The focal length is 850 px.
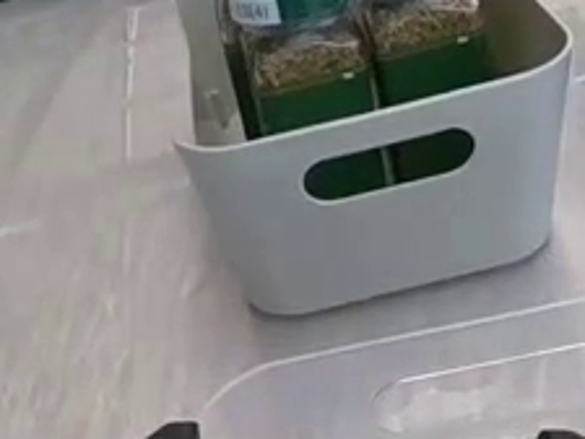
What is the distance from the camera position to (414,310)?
1.035 ft

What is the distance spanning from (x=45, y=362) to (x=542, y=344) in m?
0.191

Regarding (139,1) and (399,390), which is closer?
(399,390)

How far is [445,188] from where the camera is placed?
0.300m

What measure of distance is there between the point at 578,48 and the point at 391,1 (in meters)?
0.183

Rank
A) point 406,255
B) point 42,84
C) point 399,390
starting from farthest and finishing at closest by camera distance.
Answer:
point 42,84
point 406,255
point 399,390

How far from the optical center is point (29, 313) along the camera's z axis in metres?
0.362

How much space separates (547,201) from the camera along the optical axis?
316mm

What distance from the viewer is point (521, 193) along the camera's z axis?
30.7cm

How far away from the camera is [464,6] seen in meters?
0.313

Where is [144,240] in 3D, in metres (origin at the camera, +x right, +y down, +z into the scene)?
(-0.069, 0.010, 0.392)

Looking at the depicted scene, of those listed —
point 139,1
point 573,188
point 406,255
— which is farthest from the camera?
point 139,1

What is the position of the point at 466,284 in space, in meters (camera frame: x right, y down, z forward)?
(0.066, 0.025, 0.322)

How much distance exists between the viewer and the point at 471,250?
0.319 meters

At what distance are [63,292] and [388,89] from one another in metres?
0.165

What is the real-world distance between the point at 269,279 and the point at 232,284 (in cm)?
4.0

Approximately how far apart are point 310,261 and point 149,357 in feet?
0.243

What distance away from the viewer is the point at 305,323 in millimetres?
322

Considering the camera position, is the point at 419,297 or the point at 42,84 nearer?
the point at 419,297

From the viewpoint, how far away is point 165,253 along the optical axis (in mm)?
379

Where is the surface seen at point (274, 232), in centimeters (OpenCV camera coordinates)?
(-0.7, 0.5, 30.2)

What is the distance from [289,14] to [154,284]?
127 millimetres
